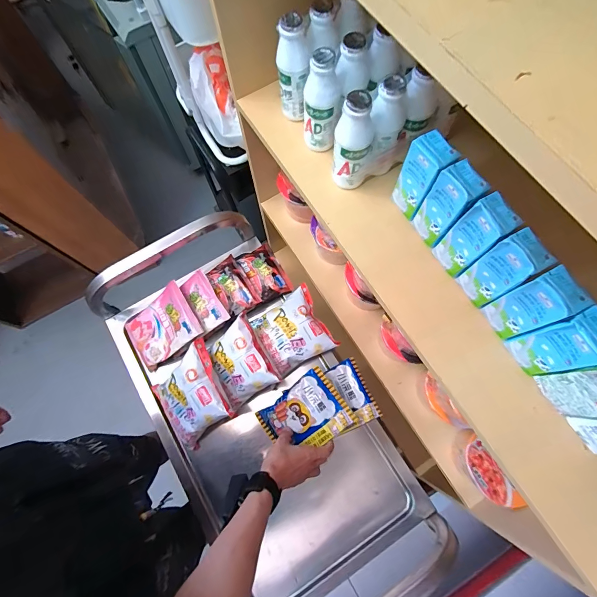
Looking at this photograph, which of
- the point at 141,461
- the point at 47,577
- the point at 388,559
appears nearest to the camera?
the point at 47,577

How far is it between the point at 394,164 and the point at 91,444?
0.72m

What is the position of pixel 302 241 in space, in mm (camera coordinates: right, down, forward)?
(11, -144, 842)

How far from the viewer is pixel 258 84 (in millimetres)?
577

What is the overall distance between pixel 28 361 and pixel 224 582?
159.3 cm

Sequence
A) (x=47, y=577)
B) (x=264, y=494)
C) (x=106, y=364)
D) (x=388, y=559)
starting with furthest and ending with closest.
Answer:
(x=106, y=364) > (x=388, y=559) > (x=264, y=494) > (x=47, y=577)

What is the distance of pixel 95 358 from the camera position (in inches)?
62.04

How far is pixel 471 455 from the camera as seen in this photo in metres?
0.59

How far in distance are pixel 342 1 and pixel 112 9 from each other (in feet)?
3.58

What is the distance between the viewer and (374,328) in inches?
30.12

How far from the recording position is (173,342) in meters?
0.71

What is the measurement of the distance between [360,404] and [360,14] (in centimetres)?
65.2

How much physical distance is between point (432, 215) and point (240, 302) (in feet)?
1.45

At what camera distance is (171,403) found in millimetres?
642

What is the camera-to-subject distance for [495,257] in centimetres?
38.7

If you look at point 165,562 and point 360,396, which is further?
point 360,396

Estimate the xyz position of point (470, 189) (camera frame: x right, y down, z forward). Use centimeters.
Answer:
(19.5, -12.4, 38.1)

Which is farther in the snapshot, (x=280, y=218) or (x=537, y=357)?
(x=280, y=218)

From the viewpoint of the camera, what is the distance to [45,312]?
4.881 ft

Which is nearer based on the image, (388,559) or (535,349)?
(535,349)

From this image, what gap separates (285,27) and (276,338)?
0.50 m

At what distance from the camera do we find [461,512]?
969 mm

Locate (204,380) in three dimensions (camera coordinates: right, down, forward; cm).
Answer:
(-17.3, 15.0, 61.4)
